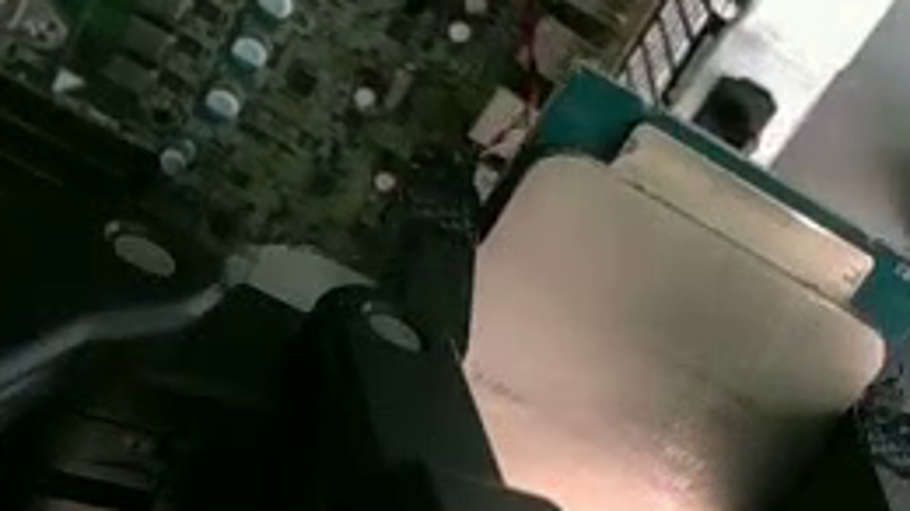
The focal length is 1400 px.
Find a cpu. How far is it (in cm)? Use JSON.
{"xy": [680, 334], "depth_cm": 14.5}
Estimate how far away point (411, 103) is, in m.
0.343
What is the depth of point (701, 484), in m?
0.151
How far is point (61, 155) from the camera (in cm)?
34.7
